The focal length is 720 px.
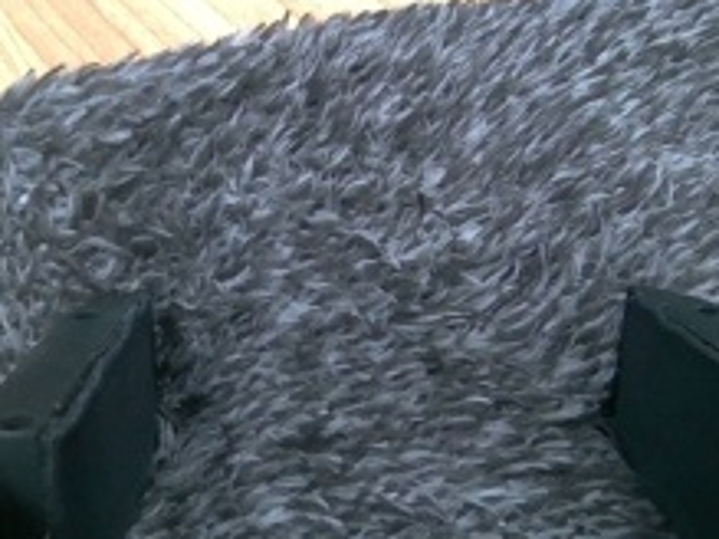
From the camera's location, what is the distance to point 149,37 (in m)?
0.143

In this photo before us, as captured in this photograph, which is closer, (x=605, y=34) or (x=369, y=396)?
(x=369, y=396)

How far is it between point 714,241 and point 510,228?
2.8 cm

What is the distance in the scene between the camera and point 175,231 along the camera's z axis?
0.321 ft

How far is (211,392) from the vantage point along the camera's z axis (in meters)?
0.090

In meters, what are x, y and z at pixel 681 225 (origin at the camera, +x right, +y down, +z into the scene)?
(0.045, -0.006, 0.102)

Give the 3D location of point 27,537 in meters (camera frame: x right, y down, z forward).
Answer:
(-0.028, 0.023, 0.059)

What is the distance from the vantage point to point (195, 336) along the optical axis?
0.092m

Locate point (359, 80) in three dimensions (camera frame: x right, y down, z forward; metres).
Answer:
(0.000, -0.029, 0.112)

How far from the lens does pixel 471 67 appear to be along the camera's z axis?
0.376ft

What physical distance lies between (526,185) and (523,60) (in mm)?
25

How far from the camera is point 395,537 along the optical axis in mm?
82

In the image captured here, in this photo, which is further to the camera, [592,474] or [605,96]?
[605,96]

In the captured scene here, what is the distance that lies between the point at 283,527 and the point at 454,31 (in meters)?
0.082

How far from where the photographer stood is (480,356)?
0.306 feet

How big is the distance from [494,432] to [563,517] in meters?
0.013

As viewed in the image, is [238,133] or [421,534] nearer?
[421,534]

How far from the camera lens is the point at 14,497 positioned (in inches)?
2.31

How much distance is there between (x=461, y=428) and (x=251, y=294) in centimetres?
3.2

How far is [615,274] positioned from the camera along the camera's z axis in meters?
0.099

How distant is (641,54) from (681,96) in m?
0.010
